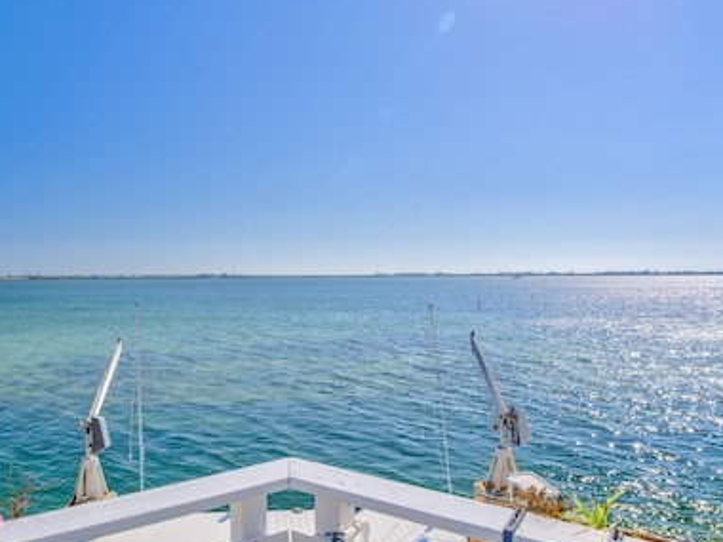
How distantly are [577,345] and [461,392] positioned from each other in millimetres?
17620

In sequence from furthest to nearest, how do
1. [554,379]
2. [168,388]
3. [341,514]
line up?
[554,379]
[168,388]
[341,514]

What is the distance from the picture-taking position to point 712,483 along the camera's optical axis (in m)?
12.6

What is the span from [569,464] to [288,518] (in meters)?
9.00

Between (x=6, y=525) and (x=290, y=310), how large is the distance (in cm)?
6107

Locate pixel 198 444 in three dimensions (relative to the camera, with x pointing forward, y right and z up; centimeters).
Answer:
(1335, -403, -426)

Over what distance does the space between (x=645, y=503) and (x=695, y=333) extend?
37.9 metres

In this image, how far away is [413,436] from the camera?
14579 mm

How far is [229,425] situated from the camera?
14895mm

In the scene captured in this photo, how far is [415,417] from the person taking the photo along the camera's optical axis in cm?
1633

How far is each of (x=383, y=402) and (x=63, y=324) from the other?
119ft

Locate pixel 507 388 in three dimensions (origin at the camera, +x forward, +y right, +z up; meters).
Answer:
(20.83, 5.04, -4.21)

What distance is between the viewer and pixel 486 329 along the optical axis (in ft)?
139

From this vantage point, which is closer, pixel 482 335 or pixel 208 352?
pixel 208 352

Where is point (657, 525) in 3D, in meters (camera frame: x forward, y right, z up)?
(10.33, 4.97, -4.37)

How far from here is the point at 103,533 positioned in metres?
1.36

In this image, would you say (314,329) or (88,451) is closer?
(88,451)

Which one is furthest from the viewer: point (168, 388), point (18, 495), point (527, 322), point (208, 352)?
point (527, 322)

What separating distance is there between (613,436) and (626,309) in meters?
63.5

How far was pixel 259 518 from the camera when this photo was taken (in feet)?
5.62

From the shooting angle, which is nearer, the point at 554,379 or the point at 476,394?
the point at 476,394

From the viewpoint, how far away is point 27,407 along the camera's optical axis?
51.5 feet

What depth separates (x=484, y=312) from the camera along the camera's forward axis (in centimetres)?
6019
